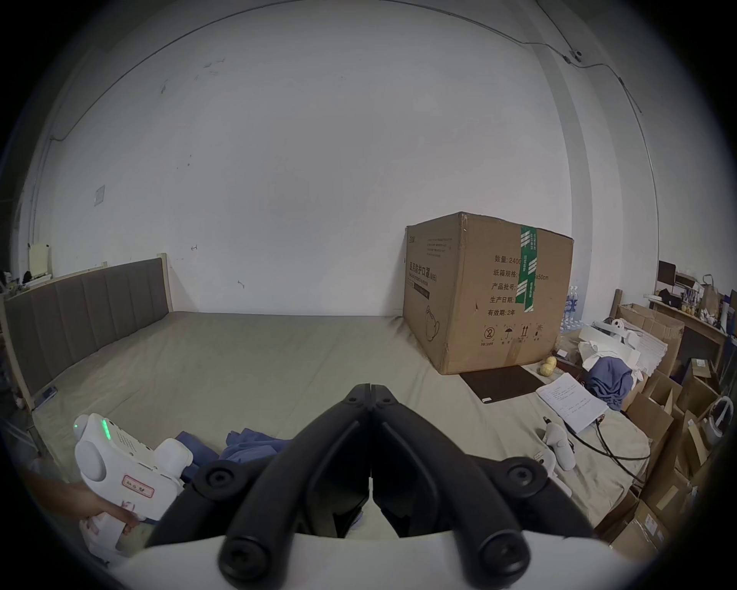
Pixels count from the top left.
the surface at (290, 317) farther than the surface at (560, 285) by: 504 millimetres
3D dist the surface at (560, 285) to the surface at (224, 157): 1752 millimetres
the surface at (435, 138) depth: 1004 millimetres
